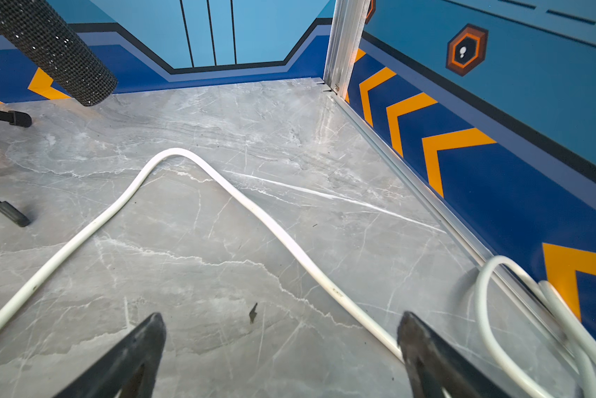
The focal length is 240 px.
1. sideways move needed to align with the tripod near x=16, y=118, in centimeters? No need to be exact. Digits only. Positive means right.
-31
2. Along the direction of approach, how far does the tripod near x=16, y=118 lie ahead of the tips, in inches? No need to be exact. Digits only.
9
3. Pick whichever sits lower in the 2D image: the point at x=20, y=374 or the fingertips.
the point at x=20, y=374
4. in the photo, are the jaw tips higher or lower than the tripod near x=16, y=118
lower
